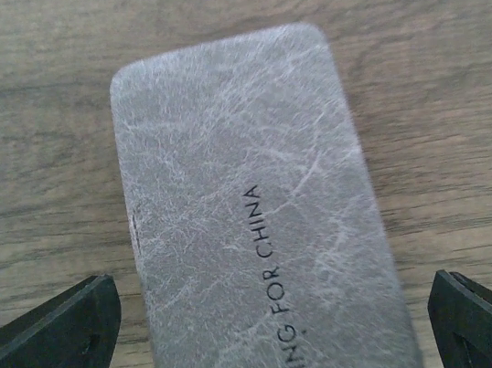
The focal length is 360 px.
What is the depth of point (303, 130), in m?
0.10
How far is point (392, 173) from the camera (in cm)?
12.8
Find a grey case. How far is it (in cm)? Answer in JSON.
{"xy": [265, 267], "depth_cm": 9.1}
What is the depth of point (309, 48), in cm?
10.1
